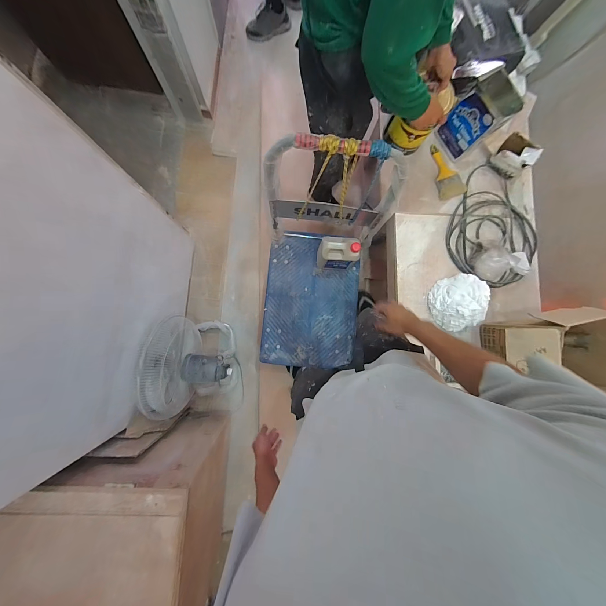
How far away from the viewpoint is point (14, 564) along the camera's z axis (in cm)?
60.7

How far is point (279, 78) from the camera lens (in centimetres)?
144.6

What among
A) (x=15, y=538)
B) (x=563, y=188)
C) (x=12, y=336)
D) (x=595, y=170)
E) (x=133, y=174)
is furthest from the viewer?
(x=133, y=174)

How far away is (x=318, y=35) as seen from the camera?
1.947 feet

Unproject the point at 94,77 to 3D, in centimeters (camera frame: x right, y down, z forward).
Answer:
(-114.7, -123.8, 143.7)

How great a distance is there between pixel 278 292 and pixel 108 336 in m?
0.724

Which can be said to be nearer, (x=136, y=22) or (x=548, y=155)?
(x=136, y=22)

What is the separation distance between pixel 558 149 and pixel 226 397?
1918 mm

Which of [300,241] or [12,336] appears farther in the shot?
[300,241]

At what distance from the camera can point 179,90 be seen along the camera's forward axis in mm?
1293

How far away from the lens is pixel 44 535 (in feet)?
2.076

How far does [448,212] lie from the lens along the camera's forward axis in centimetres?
105.0

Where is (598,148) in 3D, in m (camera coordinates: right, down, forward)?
(1.104, -0.577, 0.975)

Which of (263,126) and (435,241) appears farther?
(263,126)

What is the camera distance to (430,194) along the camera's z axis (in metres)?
1.034

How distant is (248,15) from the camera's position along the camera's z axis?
1491 millimetres

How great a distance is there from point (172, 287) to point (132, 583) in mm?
934

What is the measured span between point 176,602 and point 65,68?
7.456ft

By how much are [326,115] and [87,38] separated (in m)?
1.466

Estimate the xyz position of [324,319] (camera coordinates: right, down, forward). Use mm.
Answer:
(112, 86, 1343)

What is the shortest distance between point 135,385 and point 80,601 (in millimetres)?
525

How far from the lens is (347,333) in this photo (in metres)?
1.357

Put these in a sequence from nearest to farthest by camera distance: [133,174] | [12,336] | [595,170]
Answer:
[12,336], [595,170], [133,174]
